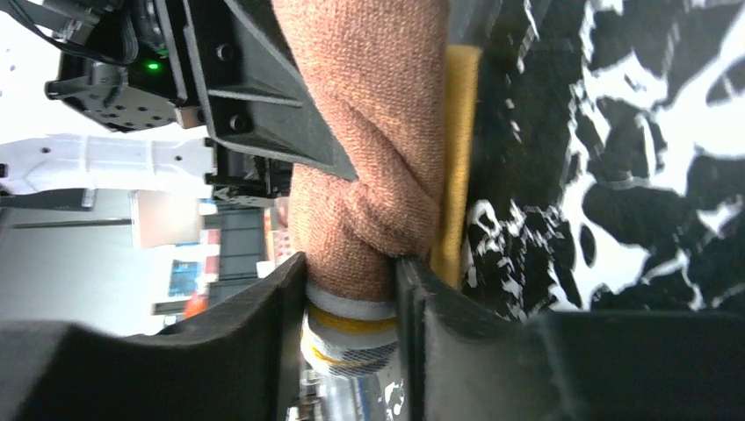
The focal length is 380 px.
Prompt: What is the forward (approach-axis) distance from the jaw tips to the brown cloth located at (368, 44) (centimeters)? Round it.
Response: 2 cm.

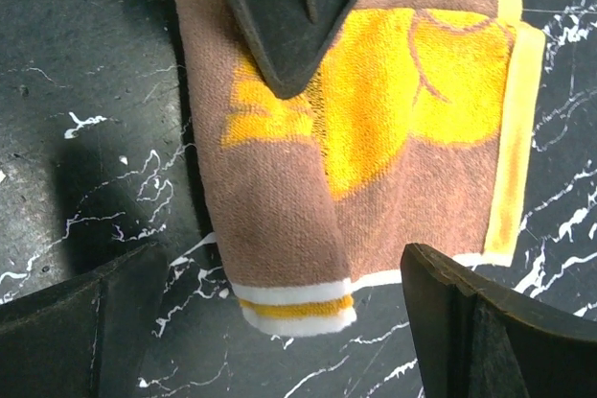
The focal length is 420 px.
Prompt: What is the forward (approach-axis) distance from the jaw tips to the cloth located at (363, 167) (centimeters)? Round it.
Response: 5 cm.

